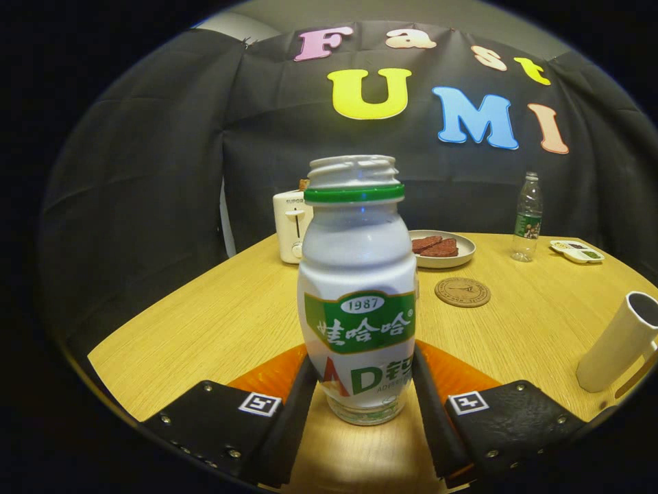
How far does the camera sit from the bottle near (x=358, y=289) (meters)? 0.079 m
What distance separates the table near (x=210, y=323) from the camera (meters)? 0.267 m
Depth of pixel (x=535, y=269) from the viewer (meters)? 0.289 m
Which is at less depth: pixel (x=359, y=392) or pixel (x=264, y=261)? pixel (x=359, y=392)
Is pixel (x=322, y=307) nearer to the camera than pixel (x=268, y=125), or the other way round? pixel (x=322, y=307)
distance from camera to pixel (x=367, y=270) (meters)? 0.080 m
